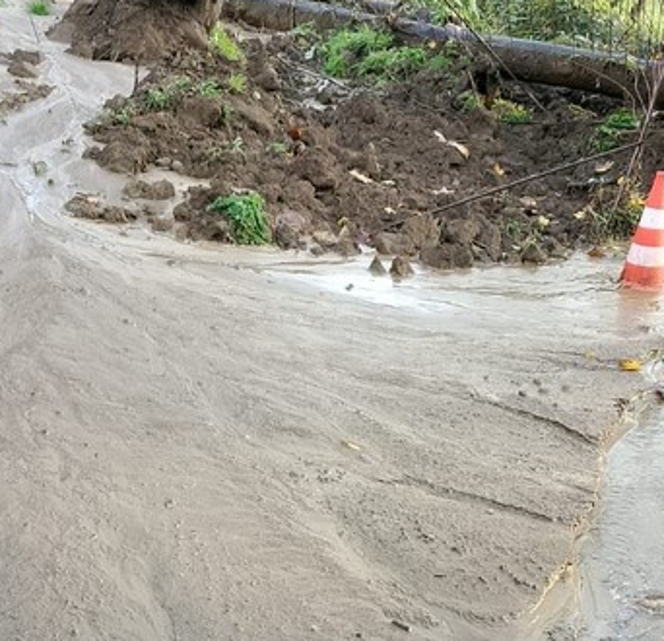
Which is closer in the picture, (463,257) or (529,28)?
(463,257)

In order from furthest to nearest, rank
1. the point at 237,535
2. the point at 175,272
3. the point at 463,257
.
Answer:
the point at 463,257 > the point at 175,272 > the point at 237,535

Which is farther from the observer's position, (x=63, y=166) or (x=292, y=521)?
(x=63, y=166)

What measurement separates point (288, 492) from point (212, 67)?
23.3 ft

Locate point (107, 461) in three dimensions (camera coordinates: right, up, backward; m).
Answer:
(-0.85, -0.53, -4.10)

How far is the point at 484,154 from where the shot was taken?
9.86 meters

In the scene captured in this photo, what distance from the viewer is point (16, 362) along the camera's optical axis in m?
4.65

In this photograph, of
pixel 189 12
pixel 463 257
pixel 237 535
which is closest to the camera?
pixel 237 535

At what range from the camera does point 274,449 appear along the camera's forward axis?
4.36 meters

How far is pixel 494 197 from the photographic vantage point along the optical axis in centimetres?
894

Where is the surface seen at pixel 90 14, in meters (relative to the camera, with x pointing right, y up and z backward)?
(-2.47, 3.13, -11.15)

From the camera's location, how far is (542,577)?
3.66m

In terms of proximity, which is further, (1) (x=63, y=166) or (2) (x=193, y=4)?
(2) (x=193, y=4)

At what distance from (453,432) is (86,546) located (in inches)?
68.8

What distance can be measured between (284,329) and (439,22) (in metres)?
7.42

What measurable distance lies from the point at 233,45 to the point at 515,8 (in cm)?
327

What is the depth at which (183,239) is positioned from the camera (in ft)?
22.9

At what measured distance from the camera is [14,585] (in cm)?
340

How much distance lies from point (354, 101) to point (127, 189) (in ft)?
12.3

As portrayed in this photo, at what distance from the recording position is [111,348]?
4.95m

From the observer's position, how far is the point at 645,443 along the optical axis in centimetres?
483

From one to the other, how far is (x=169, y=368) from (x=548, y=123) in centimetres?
666

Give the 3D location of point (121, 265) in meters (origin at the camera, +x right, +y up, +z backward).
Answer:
(-1.17, 0.31, -6.04)
